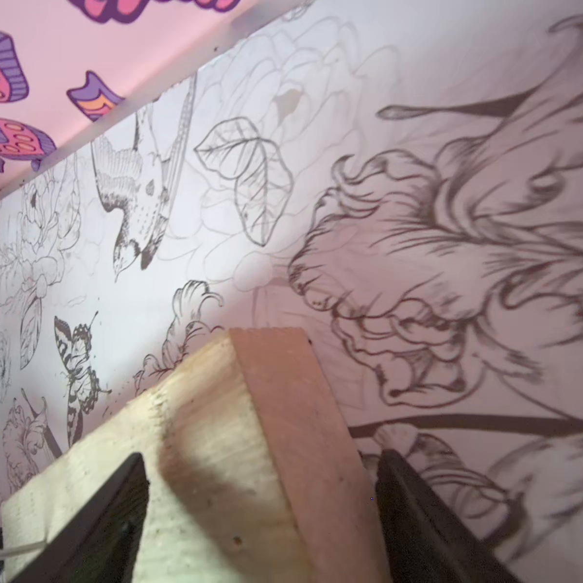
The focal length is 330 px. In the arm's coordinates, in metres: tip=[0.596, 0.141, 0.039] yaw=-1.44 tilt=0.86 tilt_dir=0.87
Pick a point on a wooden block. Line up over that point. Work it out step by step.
Wooden block: at (264, 506)
Where the gripper would land: (263, 473)
Offset right in the image ≈ 0.013 m
Offset up in the image ≈ 0.000 m
Image right, in the arm's axes = (cos(yaw), sin(yaw)) = (cos(-1.44), sin(-1.44)) = (0.130, -0.991)
Image up, in the arm's axes = (-sin(yaw), cos(yaw)) = (0.991, 0.130)
Move = offset right × image right + offset up × image up = 0.013 × (0.130, -0.991) + 0.000 × (0.991, 0.130) = (0.002, -0.013) m
Goal = tip + move = (0.596, 0.141) + (0.002, -0.013) = (0.598, 0.128) m
Distance to move = √(0.002² + (-0.013)²) = 0.013 m
Lined up before moving (within 0.02 m)? 0.013 < 0.02, so yes
